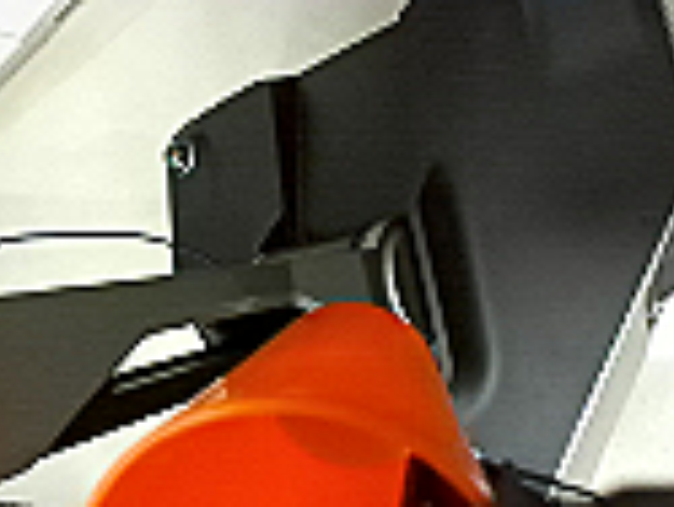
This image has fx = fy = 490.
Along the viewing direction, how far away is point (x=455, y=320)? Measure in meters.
Roughly 0.445 meters.
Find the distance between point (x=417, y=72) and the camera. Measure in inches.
19.4 inches from the camera.
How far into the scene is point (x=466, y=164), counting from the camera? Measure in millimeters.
It's 453 millimeters away.
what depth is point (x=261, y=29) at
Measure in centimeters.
I'd estimate 100.1 centimeters.
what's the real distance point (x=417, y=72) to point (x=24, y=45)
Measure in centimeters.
146.1 centimeters
